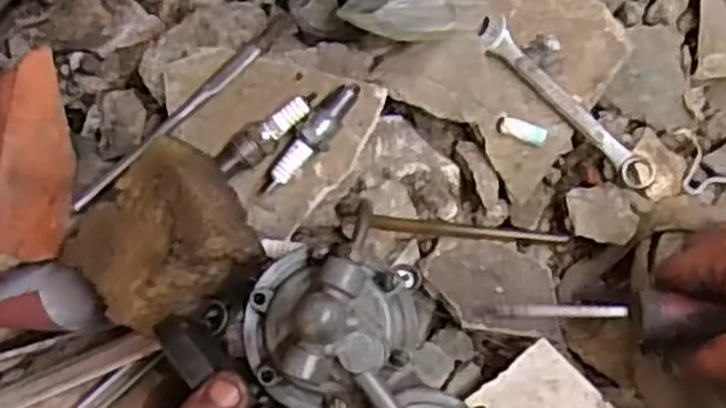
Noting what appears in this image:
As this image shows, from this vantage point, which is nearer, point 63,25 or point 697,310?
point 697,310

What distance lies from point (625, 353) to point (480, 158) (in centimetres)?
14.0

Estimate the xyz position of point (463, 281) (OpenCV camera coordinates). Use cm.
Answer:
(5.8, 4.5, 49.4)

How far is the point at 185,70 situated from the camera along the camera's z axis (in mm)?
488

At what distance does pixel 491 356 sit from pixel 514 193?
9.6cm

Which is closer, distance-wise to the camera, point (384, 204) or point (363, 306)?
point (363, 306)

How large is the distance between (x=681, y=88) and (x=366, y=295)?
0.259m

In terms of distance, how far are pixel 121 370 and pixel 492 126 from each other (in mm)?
257

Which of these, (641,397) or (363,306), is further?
(641,397)

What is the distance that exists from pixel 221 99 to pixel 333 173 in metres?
0.078

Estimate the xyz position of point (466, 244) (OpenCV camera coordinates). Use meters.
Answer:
(0.061, 0.024, 0.506)

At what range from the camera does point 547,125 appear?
506 millimetres

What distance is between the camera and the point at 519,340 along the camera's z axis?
0.489 meters

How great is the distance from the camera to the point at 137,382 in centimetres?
48.5

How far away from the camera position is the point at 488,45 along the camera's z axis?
502mm

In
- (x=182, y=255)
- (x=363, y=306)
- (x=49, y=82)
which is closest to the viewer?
(x=363, y=306)

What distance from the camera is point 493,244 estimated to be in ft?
1.662

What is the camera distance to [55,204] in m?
0.470

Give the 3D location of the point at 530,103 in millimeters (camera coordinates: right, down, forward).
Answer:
(98, -59, 507)

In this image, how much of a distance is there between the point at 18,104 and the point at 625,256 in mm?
356

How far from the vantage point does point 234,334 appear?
1.273 feet

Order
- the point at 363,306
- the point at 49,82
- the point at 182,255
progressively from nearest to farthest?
the point at 363,306, the point at 182,255, the point at 49,82

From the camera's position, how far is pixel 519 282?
1.618 ft
